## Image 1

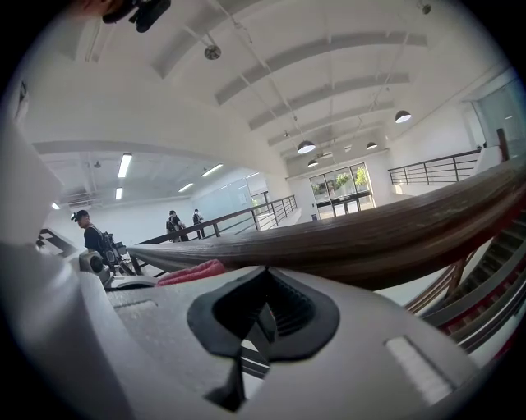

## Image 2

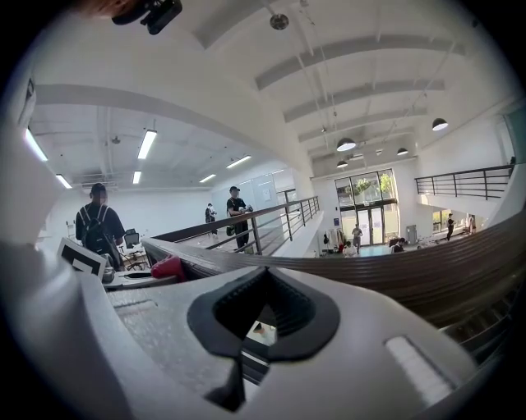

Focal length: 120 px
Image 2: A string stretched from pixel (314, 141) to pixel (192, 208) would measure 21.6 feet.
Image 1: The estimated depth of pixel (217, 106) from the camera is 7.7 feet.
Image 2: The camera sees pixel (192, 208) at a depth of 18.8 feet.
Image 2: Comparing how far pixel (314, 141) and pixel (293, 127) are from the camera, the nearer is pixel (293, 127).
